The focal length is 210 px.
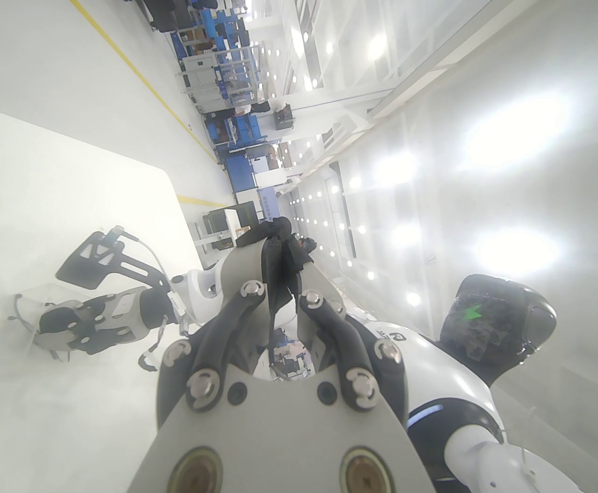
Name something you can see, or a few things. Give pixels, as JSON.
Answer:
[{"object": "crumpled black scrap", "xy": [275, 228]}]

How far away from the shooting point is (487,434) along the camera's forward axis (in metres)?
0.35

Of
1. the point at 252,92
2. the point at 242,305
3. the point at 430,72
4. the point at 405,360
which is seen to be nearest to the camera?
the point at 242,305

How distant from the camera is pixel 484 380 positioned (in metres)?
0.48

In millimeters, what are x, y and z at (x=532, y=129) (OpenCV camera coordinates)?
(2969, -1406, 2527)

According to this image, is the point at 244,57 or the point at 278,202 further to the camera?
the point at 278,202

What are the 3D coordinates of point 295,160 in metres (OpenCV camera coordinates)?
(0.253, -2.716, 6.708)

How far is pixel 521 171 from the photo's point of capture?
8.795 ft

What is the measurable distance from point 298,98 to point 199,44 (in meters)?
2.21

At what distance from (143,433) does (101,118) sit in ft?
7.10

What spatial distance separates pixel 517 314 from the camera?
18.15 inches

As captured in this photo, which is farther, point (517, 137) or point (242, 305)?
point (517, 137)

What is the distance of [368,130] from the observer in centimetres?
487.7

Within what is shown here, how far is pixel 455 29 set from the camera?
115.28 inches

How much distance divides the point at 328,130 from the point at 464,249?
418.0 cm

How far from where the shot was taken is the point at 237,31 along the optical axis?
4.11m

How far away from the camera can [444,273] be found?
3857 mm

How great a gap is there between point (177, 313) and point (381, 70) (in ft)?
18.13
